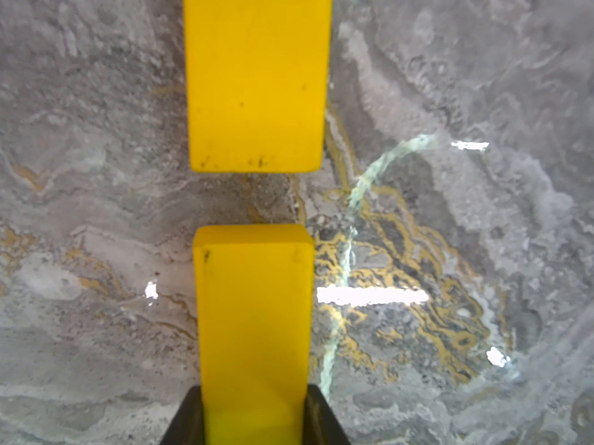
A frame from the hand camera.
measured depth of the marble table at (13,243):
7.4 centimeters
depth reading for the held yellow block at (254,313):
7.6 centimeters
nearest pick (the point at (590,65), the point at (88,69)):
The point at (88,69)
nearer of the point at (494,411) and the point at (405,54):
The point at (405,54)
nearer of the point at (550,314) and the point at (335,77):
The point at (335,77)
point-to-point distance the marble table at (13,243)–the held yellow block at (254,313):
7.0 centimeters
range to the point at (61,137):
7.0 centimeters
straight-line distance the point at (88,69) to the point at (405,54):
7.9 centimeters
